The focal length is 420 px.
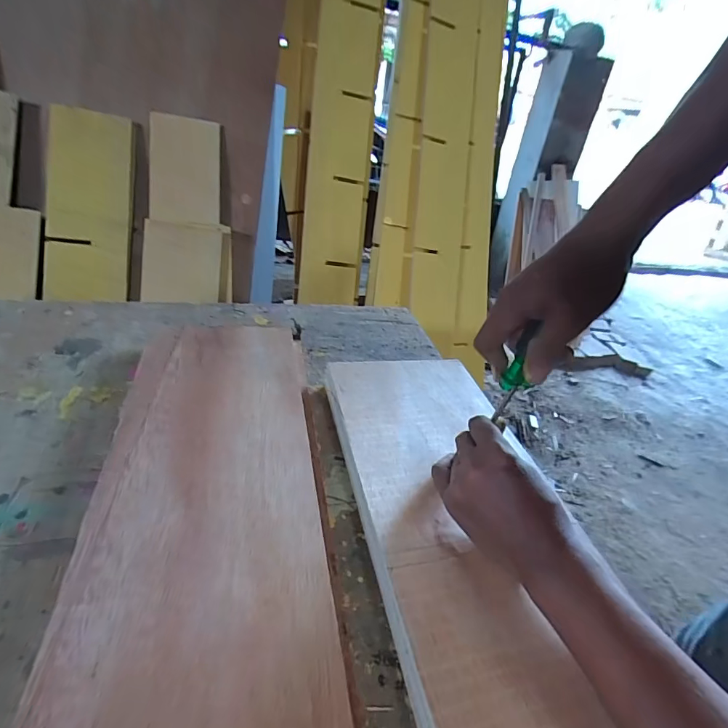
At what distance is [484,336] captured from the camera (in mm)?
372

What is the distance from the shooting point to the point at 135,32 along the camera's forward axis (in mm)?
1152

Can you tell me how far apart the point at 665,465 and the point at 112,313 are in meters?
2.154

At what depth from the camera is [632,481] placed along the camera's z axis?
68.60 inches

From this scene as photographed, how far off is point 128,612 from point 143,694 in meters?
0.058

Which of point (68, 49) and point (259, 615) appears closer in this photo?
point (259, 615)

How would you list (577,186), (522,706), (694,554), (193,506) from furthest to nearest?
(577,186)
(694,554)
(193,506)
(522,706)

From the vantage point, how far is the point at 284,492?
402 millimetres

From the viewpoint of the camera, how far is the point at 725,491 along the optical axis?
1.748m

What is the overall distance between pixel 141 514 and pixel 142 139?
1.299 metres

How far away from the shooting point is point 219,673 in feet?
0.915

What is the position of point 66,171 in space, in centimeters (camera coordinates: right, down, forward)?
(-82.5, -53.5, 117.7)

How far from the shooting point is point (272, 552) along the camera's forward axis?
13.94 inches

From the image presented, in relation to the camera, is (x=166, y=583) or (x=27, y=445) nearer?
(x=166, y=583)

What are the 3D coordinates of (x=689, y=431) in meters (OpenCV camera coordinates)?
(1.578, 0.329, 2.053)

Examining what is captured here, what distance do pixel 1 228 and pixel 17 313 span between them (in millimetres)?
672

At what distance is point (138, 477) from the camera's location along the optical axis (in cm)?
39.9

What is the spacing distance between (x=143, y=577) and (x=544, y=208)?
271.8cm

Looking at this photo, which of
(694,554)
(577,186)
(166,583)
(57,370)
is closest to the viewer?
(166,583)

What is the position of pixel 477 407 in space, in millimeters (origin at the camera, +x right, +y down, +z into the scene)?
(146, 55, 543)

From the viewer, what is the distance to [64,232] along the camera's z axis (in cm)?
117.9

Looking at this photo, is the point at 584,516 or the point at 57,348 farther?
the point at 584,516

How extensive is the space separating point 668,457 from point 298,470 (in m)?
2.075
